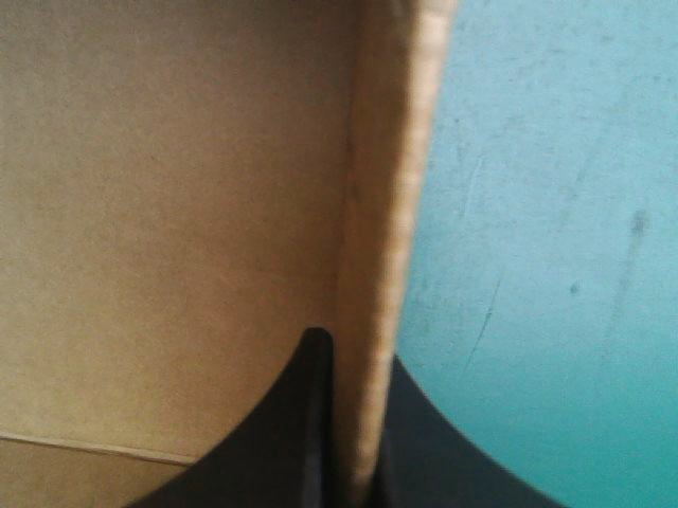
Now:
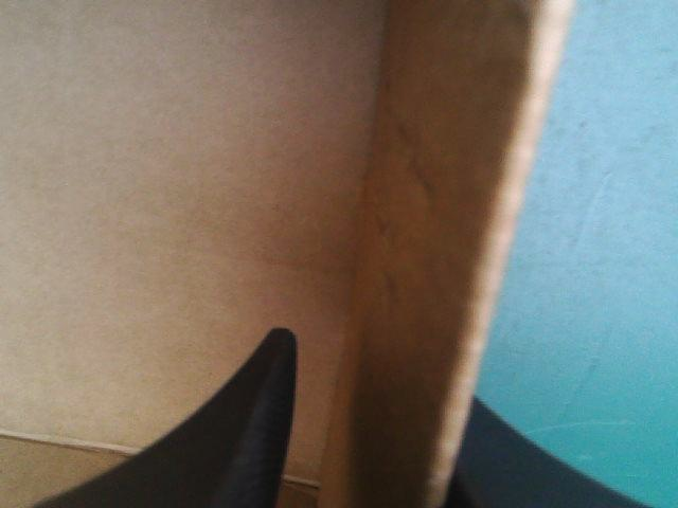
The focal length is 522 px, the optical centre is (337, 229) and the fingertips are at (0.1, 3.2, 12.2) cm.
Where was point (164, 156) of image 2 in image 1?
[158, 173]
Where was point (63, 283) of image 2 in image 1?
[69, 296]
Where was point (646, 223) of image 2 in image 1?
[515, 193]
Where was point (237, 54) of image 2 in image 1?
[223, 73]
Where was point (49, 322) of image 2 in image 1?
[58, 333]
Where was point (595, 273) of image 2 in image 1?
[481, 236]
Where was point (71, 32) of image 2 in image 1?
[66, 60]
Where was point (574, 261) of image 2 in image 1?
[463, 229]
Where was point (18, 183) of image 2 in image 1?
[24, 204]
